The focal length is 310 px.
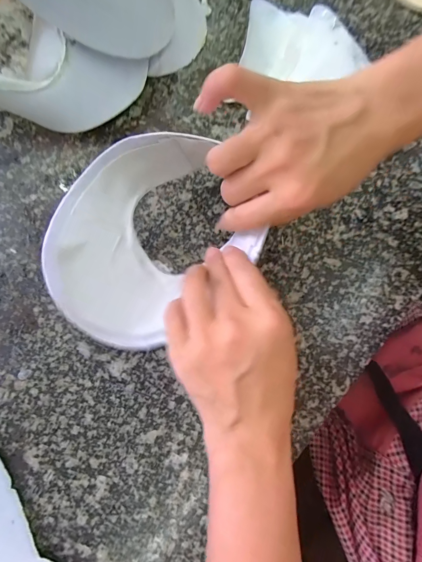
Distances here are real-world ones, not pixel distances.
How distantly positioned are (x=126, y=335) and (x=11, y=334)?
4.02 inches

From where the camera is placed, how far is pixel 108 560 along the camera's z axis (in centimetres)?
21.7

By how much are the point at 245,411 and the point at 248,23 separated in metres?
0.342

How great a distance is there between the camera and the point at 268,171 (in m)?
0.173

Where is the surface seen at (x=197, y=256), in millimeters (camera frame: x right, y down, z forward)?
(-11, -20, 258)

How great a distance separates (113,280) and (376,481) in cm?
30.5

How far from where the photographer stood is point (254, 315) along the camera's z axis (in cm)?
16.8

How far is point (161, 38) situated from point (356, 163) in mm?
207

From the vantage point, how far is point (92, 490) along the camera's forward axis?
0.226m

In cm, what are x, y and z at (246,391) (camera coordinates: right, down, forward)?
(1.9, 5.9, 16.7)

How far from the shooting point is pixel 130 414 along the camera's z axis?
0.772ft

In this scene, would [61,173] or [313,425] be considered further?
[61,173]

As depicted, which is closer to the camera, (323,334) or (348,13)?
(323,334)

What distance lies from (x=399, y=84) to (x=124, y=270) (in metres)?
0.195

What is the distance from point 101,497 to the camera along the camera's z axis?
0.737ft

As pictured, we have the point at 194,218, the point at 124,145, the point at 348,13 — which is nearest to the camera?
the point at 124,145

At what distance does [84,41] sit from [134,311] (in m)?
0.214

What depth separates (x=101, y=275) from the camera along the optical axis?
21.9 cm

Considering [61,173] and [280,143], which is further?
[61,173]

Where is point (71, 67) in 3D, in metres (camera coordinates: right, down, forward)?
(-0.109, -0.168, 0.246)

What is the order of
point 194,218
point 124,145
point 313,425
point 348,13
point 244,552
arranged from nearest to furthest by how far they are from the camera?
1. point 244,552
2. point 124,145
3. point 313,425
4. point 194,218
5. point 348,13

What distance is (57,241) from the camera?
0.209 meters

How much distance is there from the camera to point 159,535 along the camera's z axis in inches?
8.67
